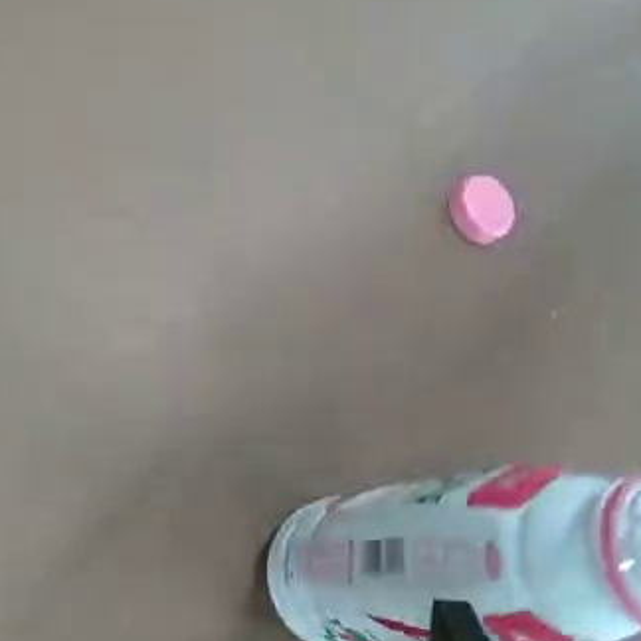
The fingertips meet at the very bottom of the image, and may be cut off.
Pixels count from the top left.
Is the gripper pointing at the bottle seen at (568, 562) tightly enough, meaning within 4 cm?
no
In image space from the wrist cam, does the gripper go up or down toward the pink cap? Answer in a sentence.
Head up to aim at the pink cap.
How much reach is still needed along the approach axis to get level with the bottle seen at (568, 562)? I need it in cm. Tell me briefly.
Looks like 5 cm.
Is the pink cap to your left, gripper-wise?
no
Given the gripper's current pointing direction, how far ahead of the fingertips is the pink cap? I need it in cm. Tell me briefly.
About 32 cm along the axis.
